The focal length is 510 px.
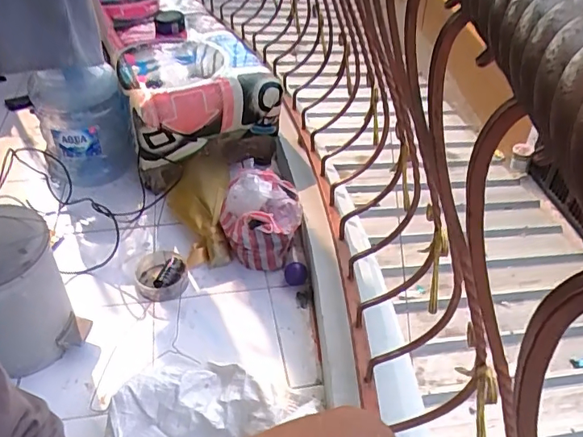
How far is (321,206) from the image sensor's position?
138.3cm

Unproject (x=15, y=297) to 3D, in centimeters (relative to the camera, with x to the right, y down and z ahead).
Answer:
(-58.7, 16.9, 105.9)

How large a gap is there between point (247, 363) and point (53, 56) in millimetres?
834

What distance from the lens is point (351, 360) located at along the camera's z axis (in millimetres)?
1029

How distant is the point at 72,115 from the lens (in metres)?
1.531

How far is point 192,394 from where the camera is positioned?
1.028 meters

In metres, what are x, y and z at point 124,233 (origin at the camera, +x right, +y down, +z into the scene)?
(-0.531, 0.048, 1.604)

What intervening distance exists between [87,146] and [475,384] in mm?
1289

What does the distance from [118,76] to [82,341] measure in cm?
82.3

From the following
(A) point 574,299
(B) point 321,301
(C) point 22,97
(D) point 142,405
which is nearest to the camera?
(A) point 574,299

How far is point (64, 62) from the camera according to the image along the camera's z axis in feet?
3.869

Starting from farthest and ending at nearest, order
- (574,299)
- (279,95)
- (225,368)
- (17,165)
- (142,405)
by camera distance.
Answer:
(17,165), (279,95), (225,368), (142,405), (574,299)

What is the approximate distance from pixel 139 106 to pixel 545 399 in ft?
6.942

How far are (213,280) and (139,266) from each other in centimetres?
20.5

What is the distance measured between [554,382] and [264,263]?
1754 millimetres

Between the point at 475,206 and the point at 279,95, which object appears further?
the point at 279,95

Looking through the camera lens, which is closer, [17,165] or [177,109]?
[177,109]

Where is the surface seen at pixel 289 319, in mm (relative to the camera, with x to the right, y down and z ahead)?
(-7, 250, 1271)

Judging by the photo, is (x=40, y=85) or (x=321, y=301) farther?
(x=40, y=85)

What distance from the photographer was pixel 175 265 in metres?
1.346

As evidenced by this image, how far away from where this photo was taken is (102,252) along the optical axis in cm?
177.3

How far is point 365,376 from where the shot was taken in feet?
3.166

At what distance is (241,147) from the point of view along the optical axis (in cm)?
163.3
